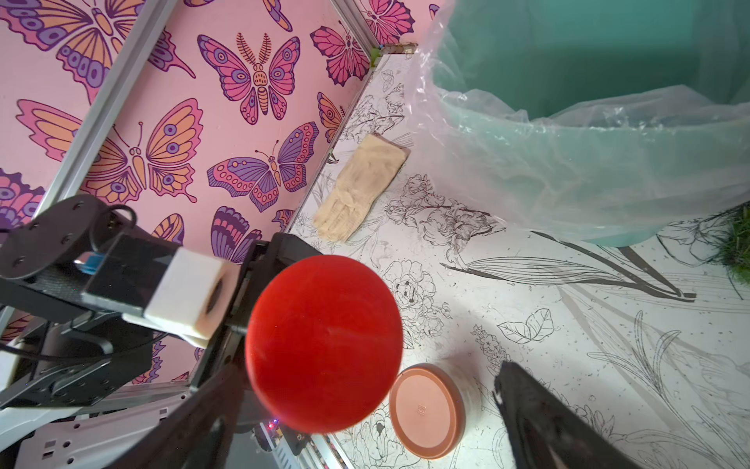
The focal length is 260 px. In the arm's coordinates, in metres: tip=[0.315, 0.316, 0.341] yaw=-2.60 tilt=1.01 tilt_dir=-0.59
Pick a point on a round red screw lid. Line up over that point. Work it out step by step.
Round red screw lid: pixel (325, 345)
Spot straight below the gripper: (380, 379)
Gap right in the image ≈ -0.014 m
Gap up in the image ≈ 0.010 m
Image right, in the arm's axes = (cos(yaw), sin(yaw)) = (cos(-2.60), sin(-2.60)) = (-0.857, -0.516)
Image up, in the arm's axes = (-sin(yaw), cos(yaw)) = (0.516, -0.857)
Move = gap right * image right + gap up * image up = -0.014 * (-0.857, -0.516) + 0.010 * (0.516, -0.857) = (0.017, -0.001) m
Goal = tip + move = (0.315, 0.316) + (0.017, -0.001) = (0.332, 0.315) m
Distance to move = sqrt(0.017^2 + (-0.001)^2) = 0.017 m
Already lined up (within 0.02 m)? 0.017 < 0.02, so yes
